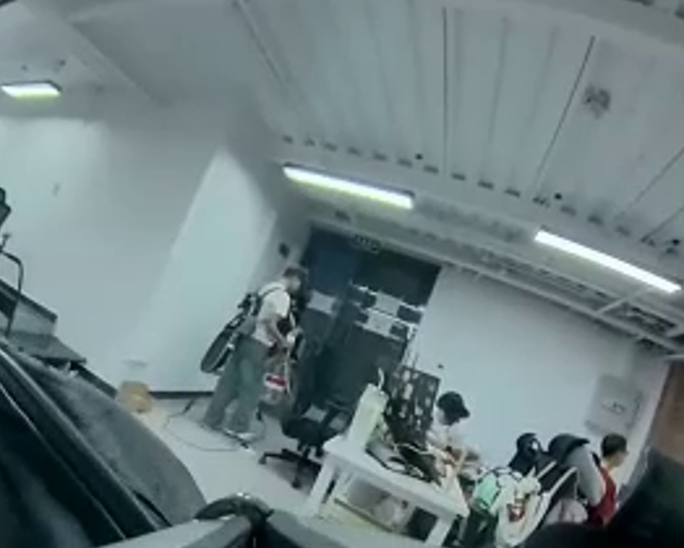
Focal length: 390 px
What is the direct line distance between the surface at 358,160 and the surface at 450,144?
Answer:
0.95 m
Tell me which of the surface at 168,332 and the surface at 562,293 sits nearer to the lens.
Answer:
the surface at 168,332
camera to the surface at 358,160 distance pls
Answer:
3.72 m
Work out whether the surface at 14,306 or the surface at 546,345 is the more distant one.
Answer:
the surface at 546,345
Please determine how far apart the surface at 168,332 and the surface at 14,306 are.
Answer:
1.33 m
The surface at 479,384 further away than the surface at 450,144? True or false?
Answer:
true
